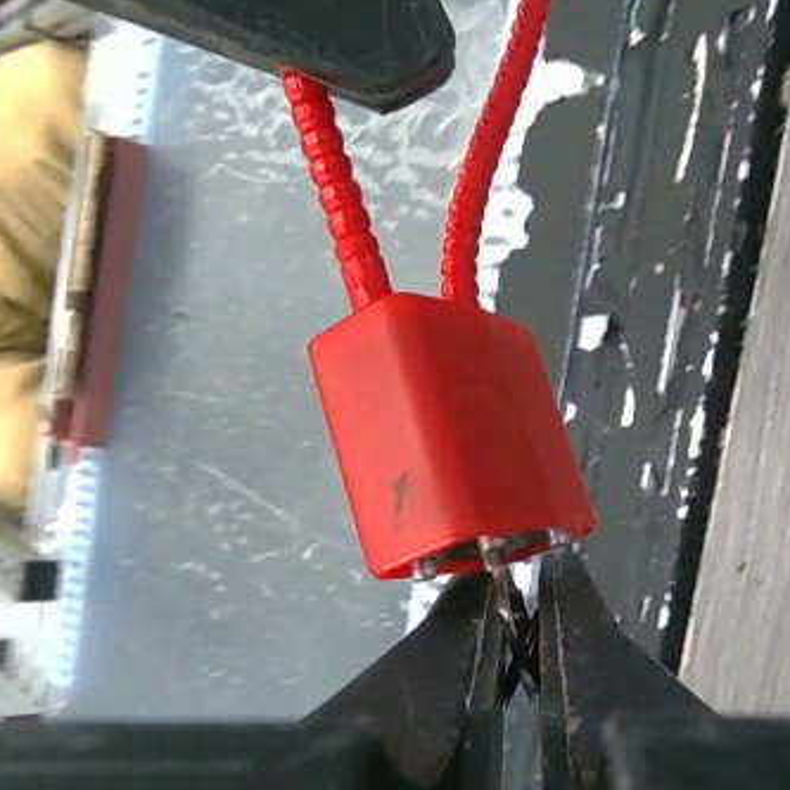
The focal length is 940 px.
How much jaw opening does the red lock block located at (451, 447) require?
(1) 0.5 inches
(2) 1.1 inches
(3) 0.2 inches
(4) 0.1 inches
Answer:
2
